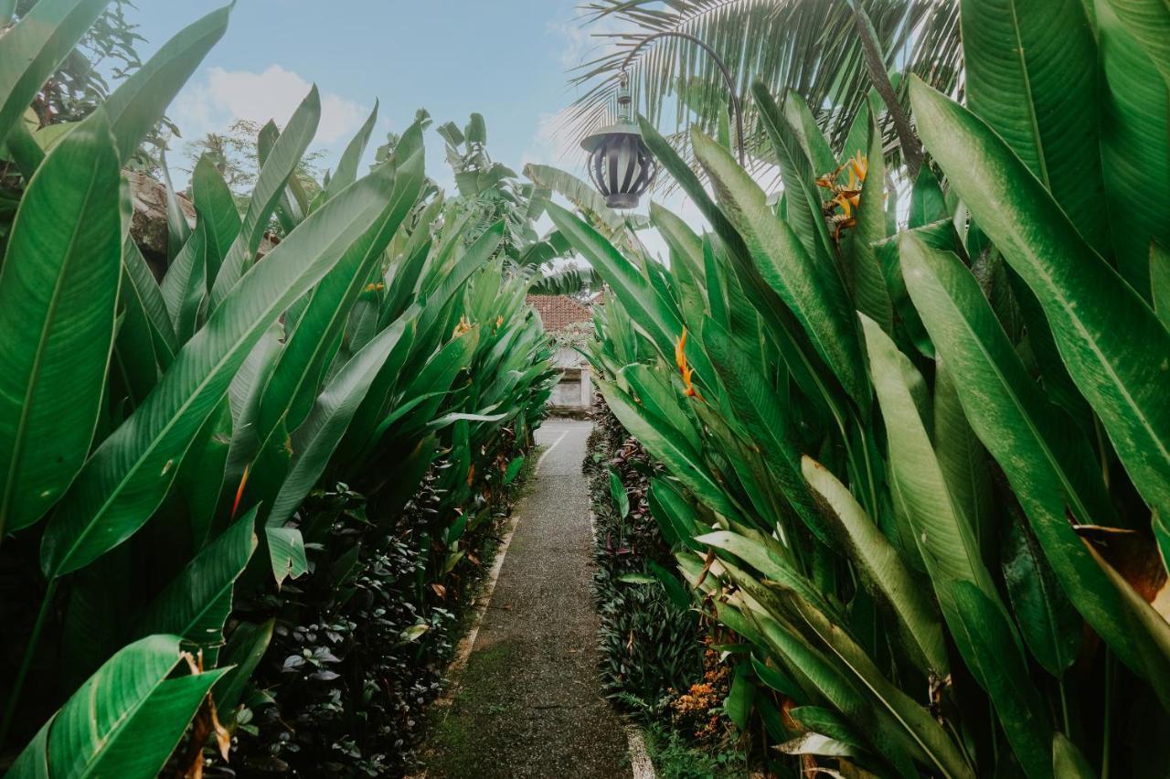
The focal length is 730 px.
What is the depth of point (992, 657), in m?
1.194
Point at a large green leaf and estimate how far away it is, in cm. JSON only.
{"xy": [199, 384], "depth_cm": 126.6}
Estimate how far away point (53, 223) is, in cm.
108.6
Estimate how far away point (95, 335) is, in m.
1.152
